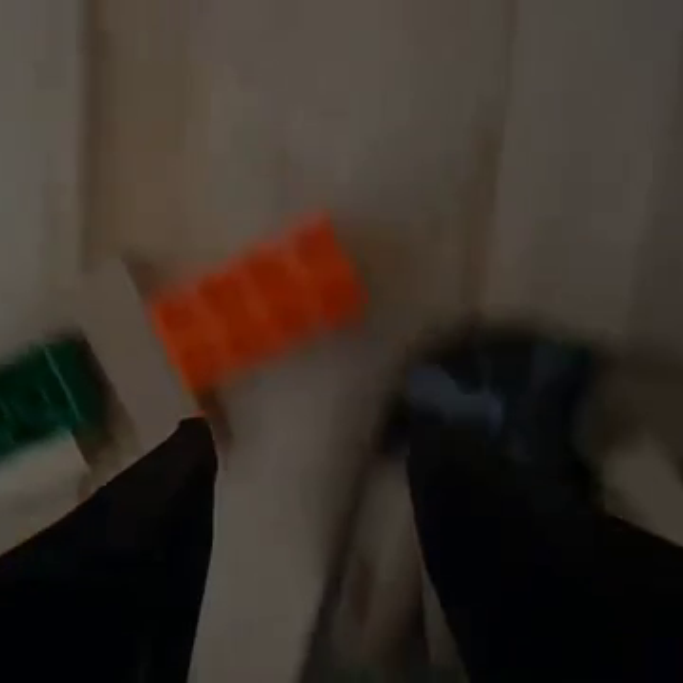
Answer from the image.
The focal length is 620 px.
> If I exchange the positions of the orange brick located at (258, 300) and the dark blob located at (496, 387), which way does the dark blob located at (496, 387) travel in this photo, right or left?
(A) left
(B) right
A
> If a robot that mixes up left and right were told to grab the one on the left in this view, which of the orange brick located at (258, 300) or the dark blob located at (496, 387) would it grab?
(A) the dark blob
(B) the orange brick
A
